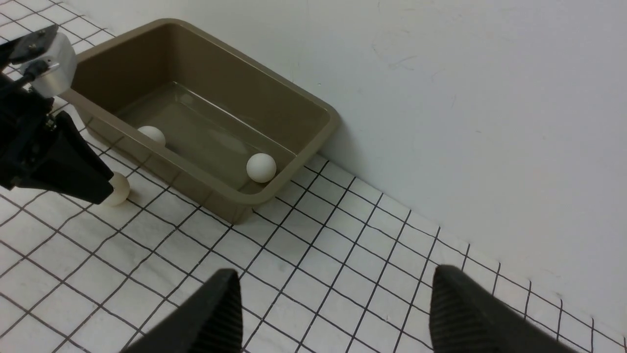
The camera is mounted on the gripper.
point [570, 177] depth from viewpoint:
52.4 centimetres
depth to point [75, 335]:
42.7 centimetres
range to point [535, 180]:
54.6 centimetres
point [297, 229] depth value:
58.2 centimetres
greater camera distance (point [245, 218], point [4, 49]):
point [245, 218]
